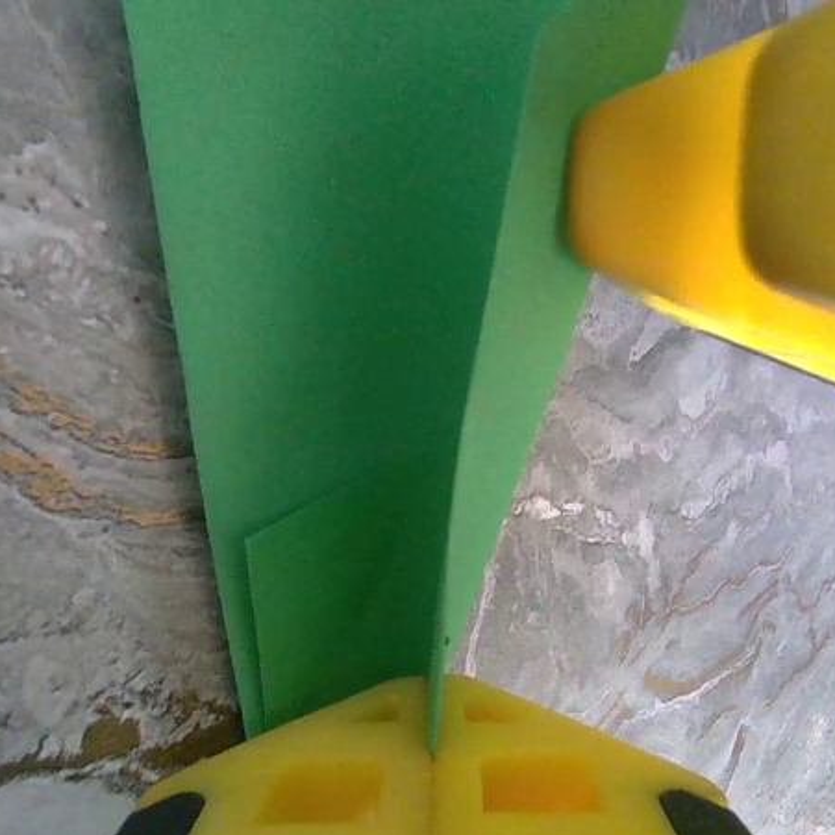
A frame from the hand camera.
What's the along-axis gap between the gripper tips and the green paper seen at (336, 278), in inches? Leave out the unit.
0.2
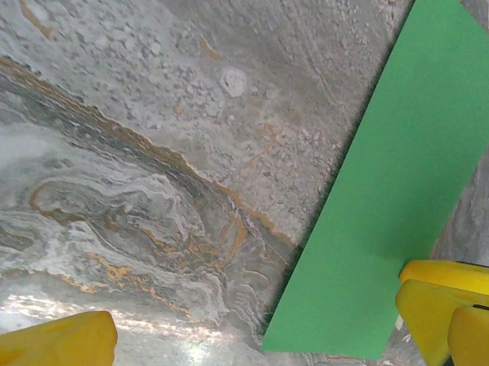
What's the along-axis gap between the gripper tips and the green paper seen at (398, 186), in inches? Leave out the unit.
4.0
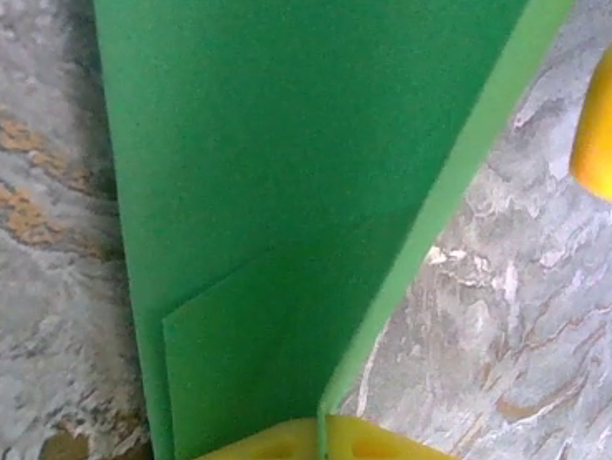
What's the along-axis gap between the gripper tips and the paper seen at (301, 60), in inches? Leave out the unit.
0.3
